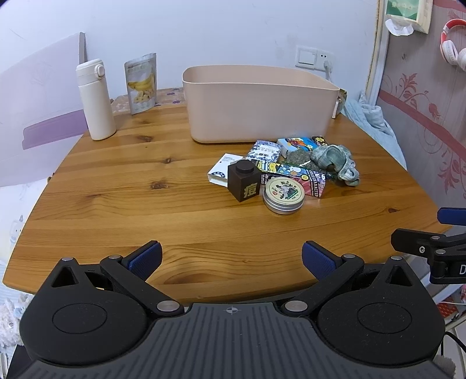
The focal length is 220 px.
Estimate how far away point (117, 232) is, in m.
0.238
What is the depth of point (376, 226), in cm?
25.1
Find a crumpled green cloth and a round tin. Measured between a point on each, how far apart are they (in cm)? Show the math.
Crumpled green cloth: at (335, 163), depth ≈ 29.7 cm
Round tin: at (284, 195), depth ≈ 26.5 cm
Difference in the image plane ≈ 10.0 cm
Depth difference = 29.7 - 26.5 = 3.2 cm
Distance = √(difference in the image plane² + depth difference²) = √(10.0² + 3.2²) = 10.5 cm
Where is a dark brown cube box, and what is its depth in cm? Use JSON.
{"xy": [244, 184], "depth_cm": 26.9}
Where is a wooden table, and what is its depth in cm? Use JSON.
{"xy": [116, 187], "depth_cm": 30.1}
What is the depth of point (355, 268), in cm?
7.9
